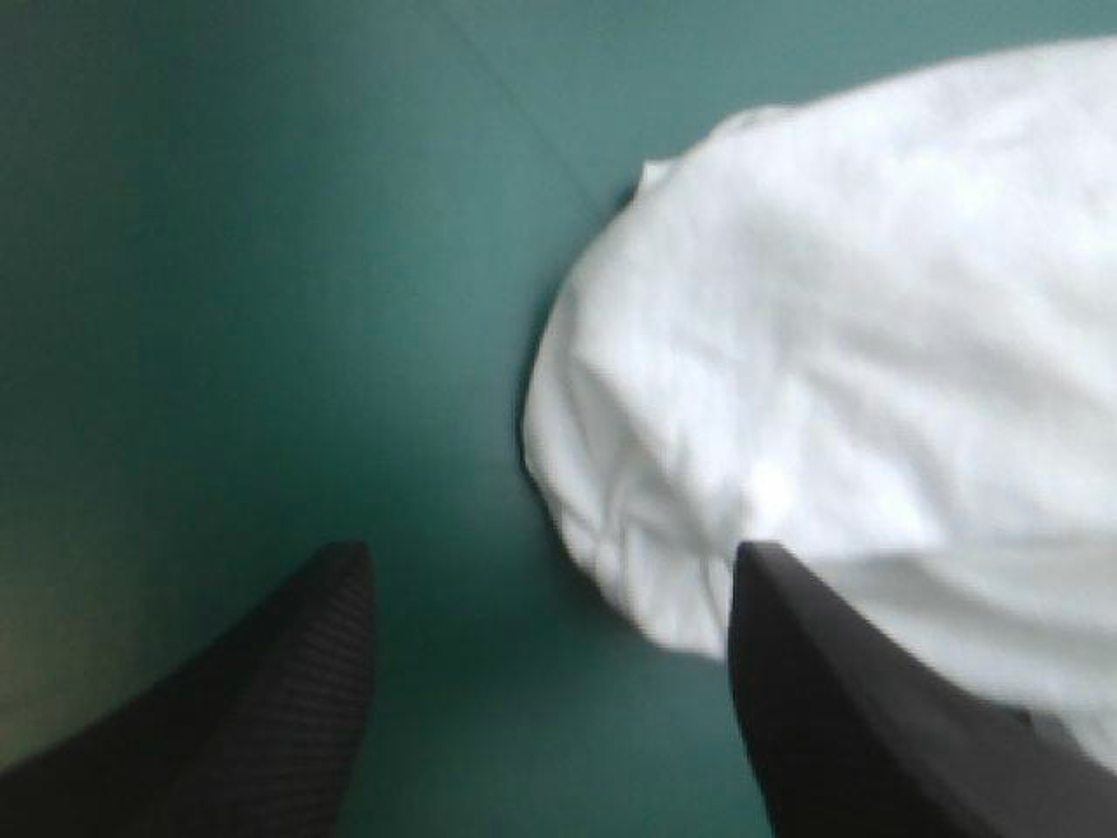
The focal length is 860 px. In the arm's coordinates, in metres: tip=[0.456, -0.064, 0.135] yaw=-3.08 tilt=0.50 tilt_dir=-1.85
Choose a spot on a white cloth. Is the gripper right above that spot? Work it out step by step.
White cloth: pixel (835, 341)
Where the gripper would land: (512, 564)
Gap right in the image ≈ 0.058 m
Gap up in the image ≈ 0.041 m
Image right, in the arm's axes = (cos(yaw), sin(yaw)) = (cos(-3.08), sin(-3.08)) = (-0.998, -0.062)
Image up, in the arm's axes = (-sin(yaw), cos(yaw)) = (0.062, -0.998)
Move = gap right × image right + gap up × image up = 0.058 × (-0.998, -0.062) + 0.041 × (0.062, -0.998) = (-0.055, -0.045) m
New position = tip + move = (0.456, -0.064) + (-0.055, -0.045) = (0.401, -0.109) m
Distance to move = √((-0.055)² + (-0.045)²) = 0.071 m
Lined up (within 0.02 m)? 0.071 ≥ 0.02, so no
